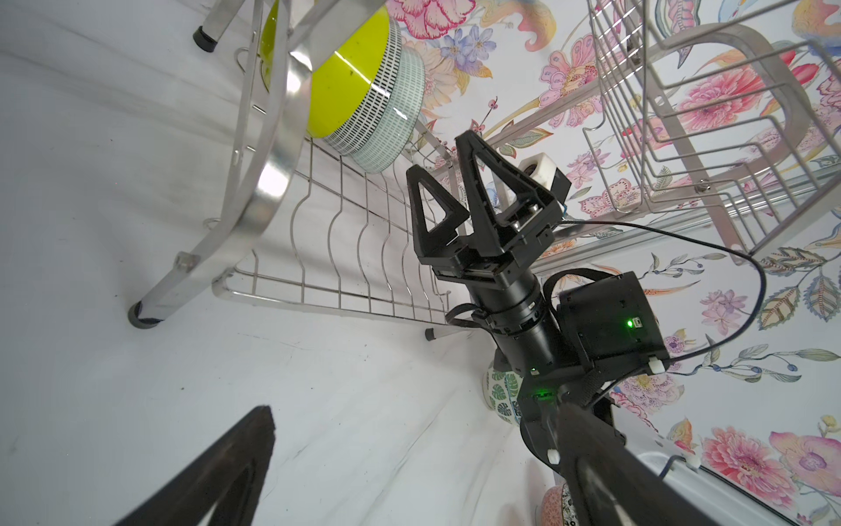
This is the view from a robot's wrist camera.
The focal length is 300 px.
From the end effector fingertips to the lime green bowl at x=346, y=87 it is 202 mm.
Laterally, the pale green bowl at x=395, y=119 lies away from the gripper tips by 13 mm left.
The z-distance from the camera to the pale green bowl at x=395, y=119 is 234 mm.
